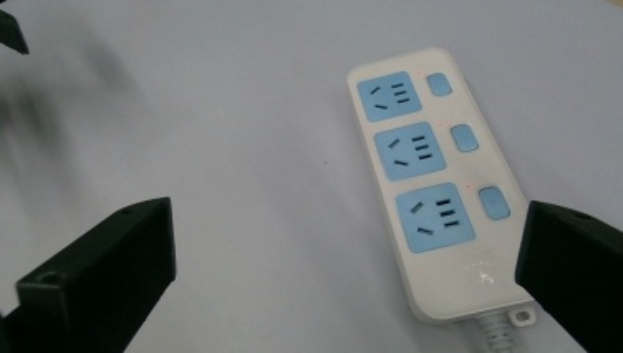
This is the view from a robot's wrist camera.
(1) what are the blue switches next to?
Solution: the blue outlets
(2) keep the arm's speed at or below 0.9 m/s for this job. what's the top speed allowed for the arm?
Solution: 0.9 m/s
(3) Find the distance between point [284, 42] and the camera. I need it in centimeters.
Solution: around 30.7 cm
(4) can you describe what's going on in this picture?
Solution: a white power strip with three light blue outlets and three matching switches is lying on a plain pale surface. two black gripper fingers reach in from the lower left and lower right. there's also a dark shape at the upper left edge with a blurry dark patch below it.
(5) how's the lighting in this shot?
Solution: soft and a bit dim
